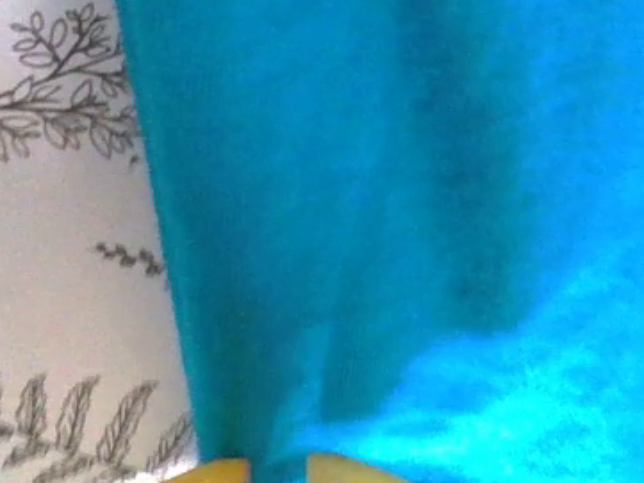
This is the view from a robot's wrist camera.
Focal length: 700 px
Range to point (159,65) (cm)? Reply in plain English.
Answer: The camera is separated from point (159,65) by 7.9 centimetres.
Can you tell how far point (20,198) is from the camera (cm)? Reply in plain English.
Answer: From the lens, point (20,198) is about 8.1 centimetres away.
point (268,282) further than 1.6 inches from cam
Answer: yes
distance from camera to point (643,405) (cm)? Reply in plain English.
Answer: Relative to the camera, point (643,405) sits at a depth of 10.5 centimetres.
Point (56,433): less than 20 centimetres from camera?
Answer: yes
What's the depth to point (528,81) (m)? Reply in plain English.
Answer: Along the camera's viewing axis, point (528,81) is 0.086 metres out.
